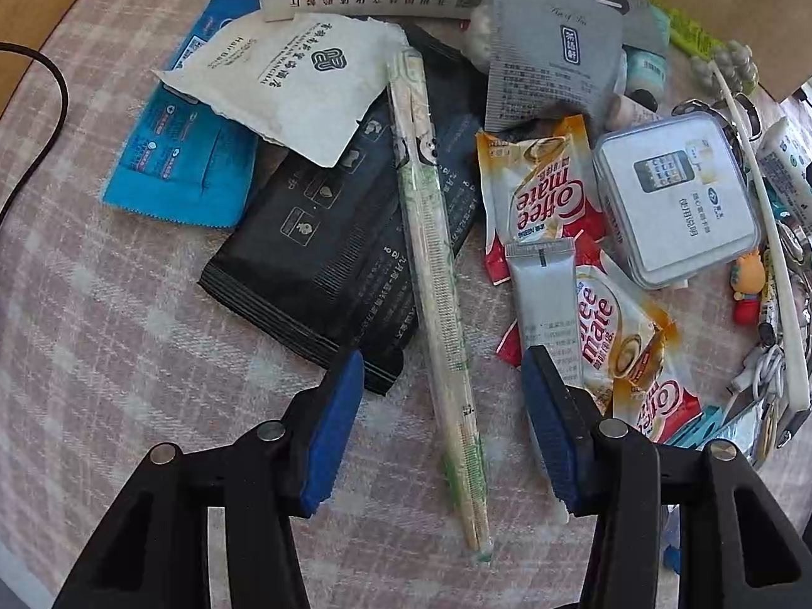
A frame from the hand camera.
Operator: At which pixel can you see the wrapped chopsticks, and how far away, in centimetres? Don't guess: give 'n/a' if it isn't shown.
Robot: (432, 261), 12.7 centimeters
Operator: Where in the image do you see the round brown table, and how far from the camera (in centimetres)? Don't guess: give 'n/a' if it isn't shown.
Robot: n/a
